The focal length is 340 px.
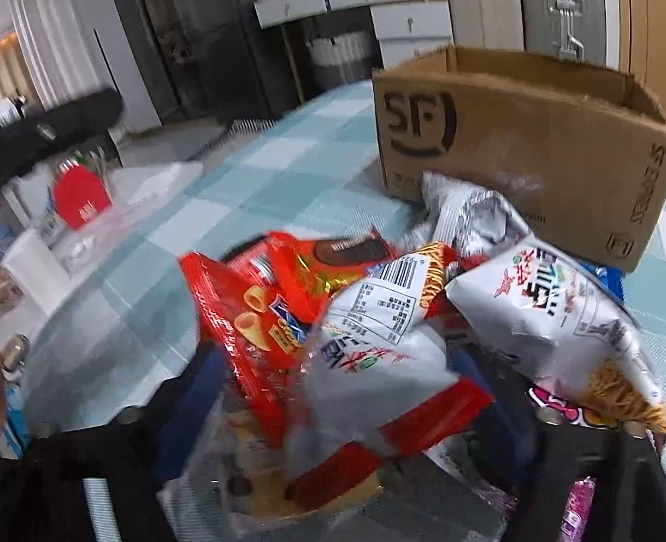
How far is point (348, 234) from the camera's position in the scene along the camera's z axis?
289 mm

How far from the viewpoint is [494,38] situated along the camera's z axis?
112.0 cm

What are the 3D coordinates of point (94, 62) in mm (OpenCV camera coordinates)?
(-2583, -2195, 2379)

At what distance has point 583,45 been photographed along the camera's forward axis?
89.2 centimetres

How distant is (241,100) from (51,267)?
1.995m

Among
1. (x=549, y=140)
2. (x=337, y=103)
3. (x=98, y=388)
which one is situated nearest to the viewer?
(x=549, y=140)

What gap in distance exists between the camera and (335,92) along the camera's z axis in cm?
55.5

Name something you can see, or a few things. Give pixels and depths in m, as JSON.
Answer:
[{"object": "box", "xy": [530, 145], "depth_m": 0.165}]

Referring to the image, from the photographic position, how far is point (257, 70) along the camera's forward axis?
1.854 metres

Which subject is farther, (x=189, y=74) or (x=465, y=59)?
(x=189, y=74)

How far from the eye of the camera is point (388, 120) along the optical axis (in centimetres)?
22.2

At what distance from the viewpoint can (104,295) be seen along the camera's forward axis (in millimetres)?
318

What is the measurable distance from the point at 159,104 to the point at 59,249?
2.669 metres

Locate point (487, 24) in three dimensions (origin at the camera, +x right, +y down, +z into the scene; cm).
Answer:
(69.3, -110.0, 108.4)

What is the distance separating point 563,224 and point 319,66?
75.00 inches

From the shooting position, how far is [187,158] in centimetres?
201.5

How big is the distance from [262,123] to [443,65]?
2059 millimetres

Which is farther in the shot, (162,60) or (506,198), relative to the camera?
(162,60)
